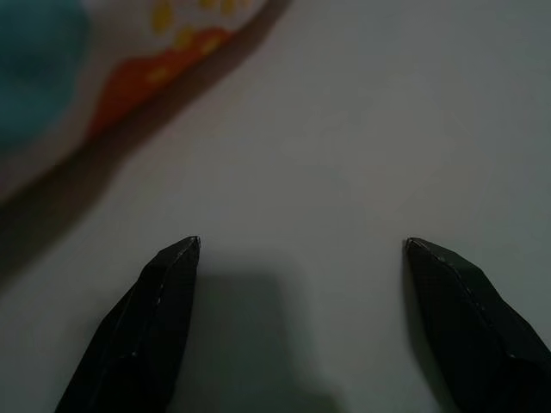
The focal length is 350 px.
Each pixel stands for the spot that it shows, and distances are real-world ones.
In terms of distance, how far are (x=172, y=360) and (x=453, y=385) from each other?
0.215ft

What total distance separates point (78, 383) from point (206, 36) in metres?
0.116

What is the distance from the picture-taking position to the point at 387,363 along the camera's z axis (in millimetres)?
94

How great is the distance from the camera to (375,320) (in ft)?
0.328

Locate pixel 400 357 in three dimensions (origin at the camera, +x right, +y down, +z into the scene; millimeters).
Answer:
(35, 42, 95)

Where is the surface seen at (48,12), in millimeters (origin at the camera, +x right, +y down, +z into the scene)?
(-50, -42, 77)

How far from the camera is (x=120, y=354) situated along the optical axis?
64 millimetres

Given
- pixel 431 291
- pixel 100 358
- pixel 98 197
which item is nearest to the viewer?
pixel 100 358

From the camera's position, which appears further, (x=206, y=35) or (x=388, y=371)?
(x=206, y=35)

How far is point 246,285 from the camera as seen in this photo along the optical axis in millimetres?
106

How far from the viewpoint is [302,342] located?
0.319 feet

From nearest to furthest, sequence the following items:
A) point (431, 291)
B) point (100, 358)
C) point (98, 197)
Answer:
point (100, 358) < point (431, 291) < point (98, 197)

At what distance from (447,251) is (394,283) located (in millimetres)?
21

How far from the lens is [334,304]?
103mm

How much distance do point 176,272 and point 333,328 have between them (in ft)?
0.154

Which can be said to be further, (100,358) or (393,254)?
(393,254)

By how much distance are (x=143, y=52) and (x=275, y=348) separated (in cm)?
9.7

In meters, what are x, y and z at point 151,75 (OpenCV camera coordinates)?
(-0.041, -0.043, 0.116)

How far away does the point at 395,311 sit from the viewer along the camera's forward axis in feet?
0.333

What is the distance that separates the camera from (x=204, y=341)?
0.320 feet

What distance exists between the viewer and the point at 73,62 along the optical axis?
8.7 centimetres

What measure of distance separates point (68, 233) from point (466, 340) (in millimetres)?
118

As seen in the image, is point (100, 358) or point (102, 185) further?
point (102, 185)
